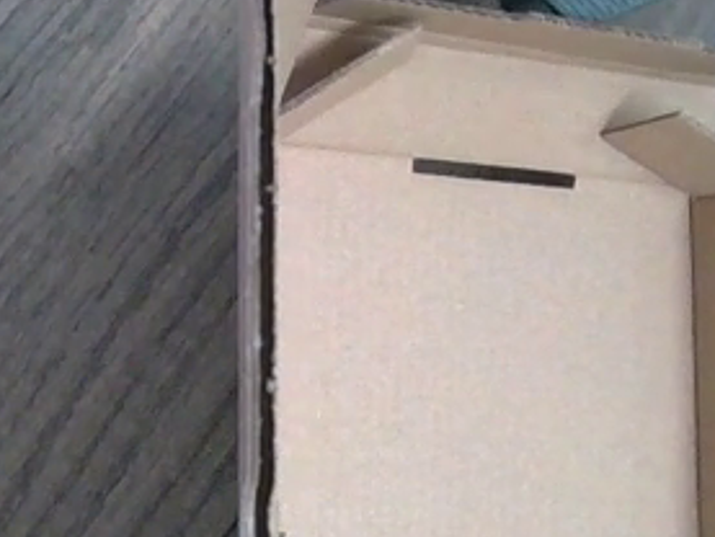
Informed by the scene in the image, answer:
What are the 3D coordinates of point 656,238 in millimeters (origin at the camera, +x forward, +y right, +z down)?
(295, 83, -9)

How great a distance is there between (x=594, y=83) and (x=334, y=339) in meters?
0.096

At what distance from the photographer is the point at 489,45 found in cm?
25.5

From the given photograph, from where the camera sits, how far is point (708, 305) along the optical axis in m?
0.295

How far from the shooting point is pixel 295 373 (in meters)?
0.252

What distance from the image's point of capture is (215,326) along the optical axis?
0.283 meters

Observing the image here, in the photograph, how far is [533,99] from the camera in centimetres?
26.9

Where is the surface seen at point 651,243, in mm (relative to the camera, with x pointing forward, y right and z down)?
(294, 82, -7)

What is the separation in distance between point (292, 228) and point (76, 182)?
0.070 m

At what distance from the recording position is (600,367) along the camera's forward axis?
0.283 meters

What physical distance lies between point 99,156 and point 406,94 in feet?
0.299

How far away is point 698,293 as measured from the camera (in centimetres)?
29.6

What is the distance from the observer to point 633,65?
0.272 meters

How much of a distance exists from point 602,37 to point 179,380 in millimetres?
142

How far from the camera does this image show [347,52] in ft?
0.817

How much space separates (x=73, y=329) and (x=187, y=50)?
8.9cm

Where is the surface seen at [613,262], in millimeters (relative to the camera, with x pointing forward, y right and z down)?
(288, 70, -2)

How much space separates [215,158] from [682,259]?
136 mm
